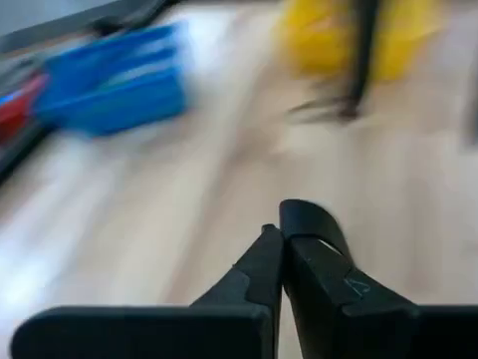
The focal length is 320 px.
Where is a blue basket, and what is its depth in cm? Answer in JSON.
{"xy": [114, 91], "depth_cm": 30.9}
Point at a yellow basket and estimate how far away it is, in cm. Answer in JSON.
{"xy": [317, 18], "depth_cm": 40.5}
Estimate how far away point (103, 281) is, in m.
0.249
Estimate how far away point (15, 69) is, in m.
1.445
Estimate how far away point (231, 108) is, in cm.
36.0
